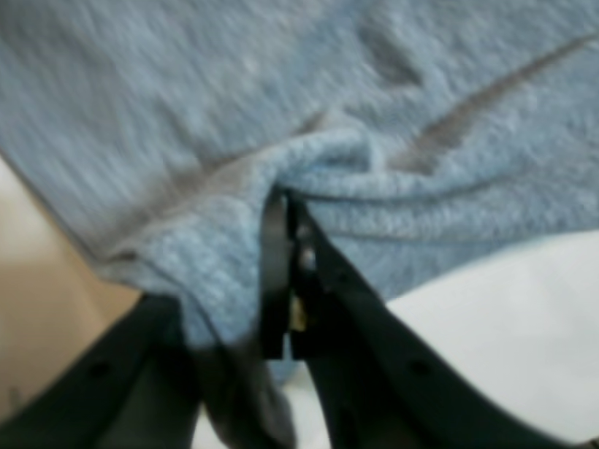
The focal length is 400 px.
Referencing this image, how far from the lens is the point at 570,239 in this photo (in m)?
0.158

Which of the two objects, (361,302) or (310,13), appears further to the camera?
(310,13)

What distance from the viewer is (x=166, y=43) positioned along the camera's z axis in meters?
0.143

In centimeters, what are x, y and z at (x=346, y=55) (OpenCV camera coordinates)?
(1.7, -6.2, 14.9)

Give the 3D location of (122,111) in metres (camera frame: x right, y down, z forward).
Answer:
(-0.067, -0.043, 0.145)

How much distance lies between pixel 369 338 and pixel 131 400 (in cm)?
4.0

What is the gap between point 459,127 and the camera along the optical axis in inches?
5.94

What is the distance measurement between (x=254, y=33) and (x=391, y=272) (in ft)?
0.326

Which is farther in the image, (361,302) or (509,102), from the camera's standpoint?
(509,102)

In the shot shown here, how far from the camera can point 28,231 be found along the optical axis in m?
0.156

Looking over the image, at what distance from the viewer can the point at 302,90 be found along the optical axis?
14.9 cm

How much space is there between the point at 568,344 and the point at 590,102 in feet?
0.308

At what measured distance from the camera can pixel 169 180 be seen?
14.9cm

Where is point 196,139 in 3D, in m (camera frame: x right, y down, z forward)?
(-0.039, -0.032, 0.147)

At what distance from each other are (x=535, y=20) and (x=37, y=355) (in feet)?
0.795

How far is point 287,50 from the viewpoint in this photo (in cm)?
14.4

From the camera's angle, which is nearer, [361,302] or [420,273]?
[361,302]

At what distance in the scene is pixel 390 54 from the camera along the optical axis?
149 mm

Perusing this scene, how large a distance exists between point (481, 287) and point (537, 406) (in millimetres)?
63

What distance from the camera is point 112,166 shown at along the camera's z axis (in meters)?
0.148

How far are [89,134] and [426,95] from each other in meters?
0.127
